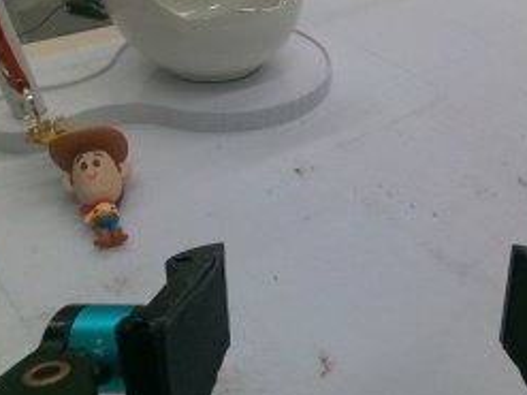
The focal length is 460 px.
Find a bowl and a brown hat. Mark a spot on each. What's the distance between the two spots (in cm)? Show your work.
Bowl: pixel (210, 37), depth: about 28.9 cm
Brown hat: pixel (90, 139), depth: about 25.1 cm
Difference in the image plane: about 9.2 cm
Depth difference = 28.9 - 25.1 = 3.8 cm
Total distance = sqrt(difference in the image plane^2 + depth difference^2) = sqrt(9.2^2 + 3.8^2) = 10.0 cm
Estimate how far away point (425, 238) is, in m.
0.258
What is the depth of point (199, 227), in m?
0.251
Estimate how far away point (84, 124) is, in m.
0.302
